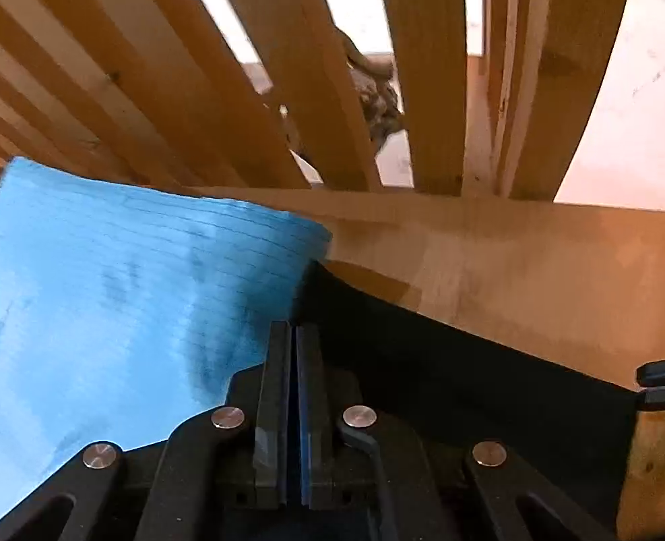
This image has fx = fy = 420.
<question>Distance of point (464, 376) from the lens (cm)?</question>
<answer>15.4 cm, roughly.</answer>
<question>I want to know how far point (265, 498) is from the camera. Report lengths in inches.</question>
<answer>About 2.6 in from the camera.</answer>
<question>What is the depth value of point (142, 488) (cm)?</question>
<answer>The camera is 6.3 cm from point (142, 488).</answer>
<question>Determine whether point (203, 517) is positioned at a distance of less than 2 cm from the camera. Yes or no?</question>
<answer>No.</answer>
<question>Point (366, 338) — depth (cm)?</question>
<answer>That's 16.5 cm.</answer>
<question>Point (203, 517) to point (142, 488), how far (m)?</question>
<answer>My estimate is 0.017 m.</answer>
